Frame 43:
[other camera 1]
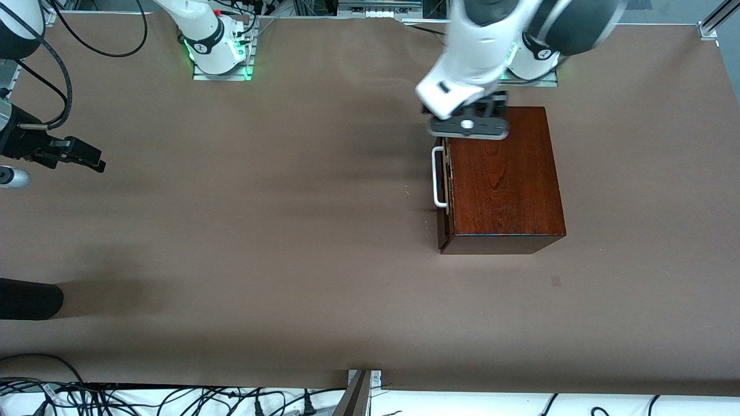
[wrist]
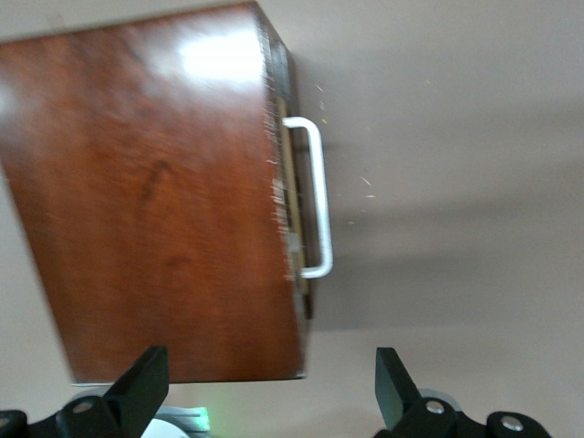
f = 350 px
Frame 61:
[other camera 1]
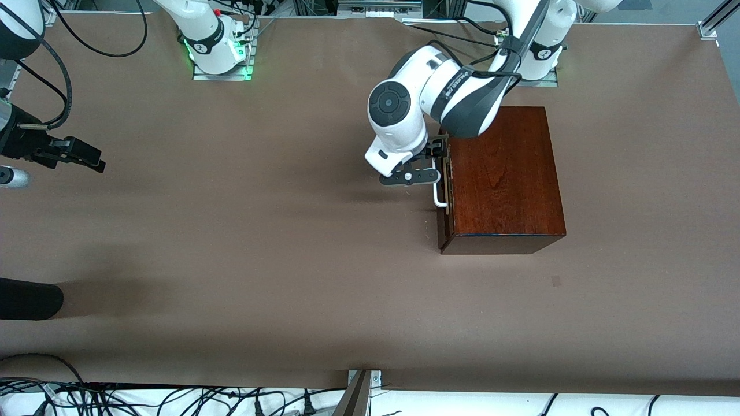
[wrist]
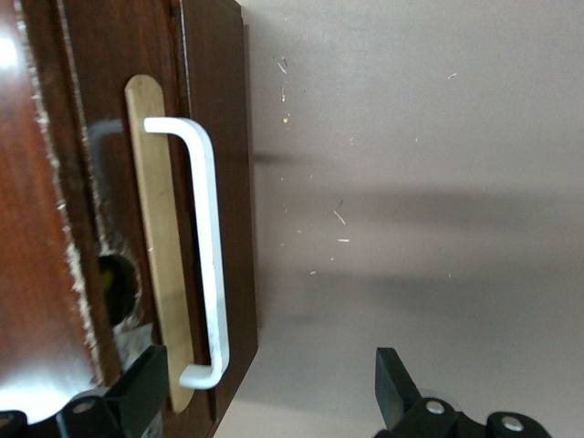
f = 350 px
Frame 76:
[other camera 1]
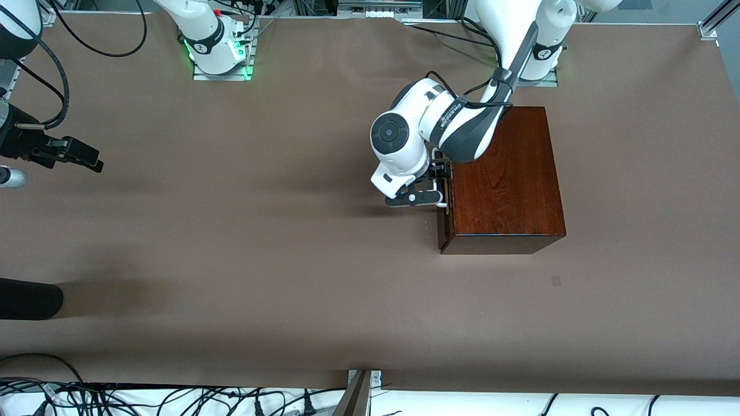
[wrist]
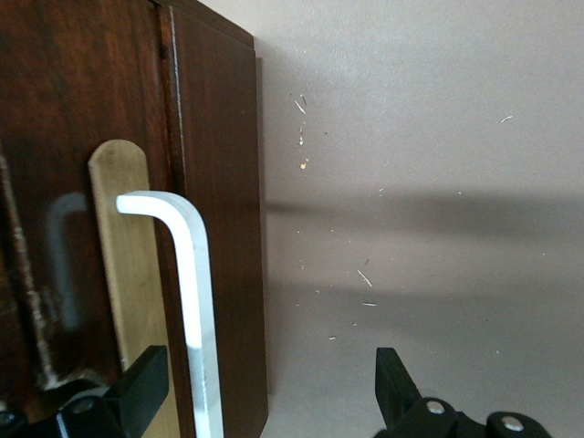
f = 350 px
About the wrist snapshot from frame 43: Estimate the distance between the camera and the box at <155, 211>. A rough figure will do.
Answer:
0.32 m
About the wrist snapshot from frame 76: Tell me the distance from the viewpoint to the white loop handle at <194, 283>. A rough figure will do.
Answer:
0.14 m
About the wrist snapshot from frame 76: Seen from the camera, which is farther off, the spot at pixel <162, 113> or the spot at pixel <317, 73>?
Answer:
the spot at pixel <317, 73>
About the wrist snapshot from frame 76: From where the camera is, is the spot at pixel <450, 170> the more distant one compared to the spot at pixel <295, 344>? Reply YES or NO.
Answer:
NO
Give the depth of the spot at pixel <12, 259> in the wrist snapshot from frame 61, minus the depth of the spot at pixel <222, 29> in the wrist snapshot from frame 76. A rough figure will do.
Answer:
-0.05 m
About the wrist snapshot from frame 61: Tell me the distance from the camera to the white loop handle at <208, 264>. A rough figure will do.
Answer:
0.19 m
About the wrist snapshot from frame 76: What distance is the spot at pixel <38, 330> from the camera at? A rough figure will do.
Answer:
0.11 m
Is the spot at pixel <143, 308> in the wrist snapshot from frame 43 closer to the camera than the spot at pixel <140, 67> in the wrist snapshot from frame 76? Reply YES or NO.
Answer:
NO
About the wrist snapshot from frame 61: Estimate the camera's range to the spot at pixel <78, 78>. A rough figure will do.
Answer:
0.14 m
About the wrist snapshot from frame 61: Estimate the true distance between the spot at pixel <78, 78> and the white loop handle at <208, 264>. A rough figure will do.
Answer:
0.10 m
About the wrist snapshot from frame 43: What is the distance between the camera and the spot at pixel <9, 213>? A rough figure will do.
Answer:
0.58 m
